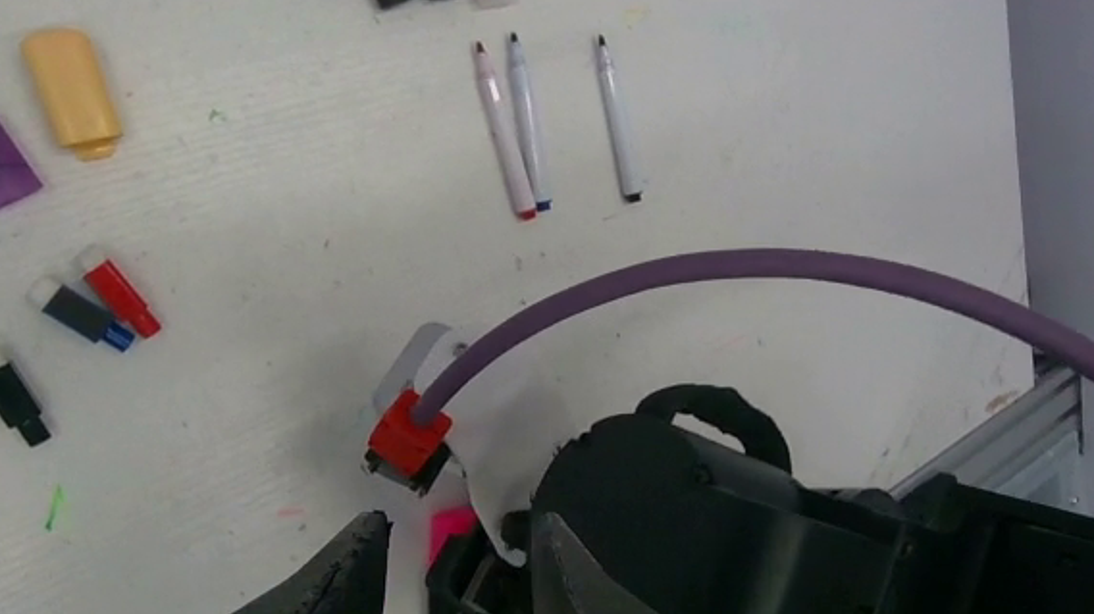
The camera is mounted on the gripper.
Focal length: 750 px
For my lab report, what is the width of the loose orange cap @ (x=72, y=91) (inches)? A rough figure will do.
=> 1
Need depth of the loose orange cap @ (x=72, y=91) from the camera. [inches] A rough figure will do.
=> 11
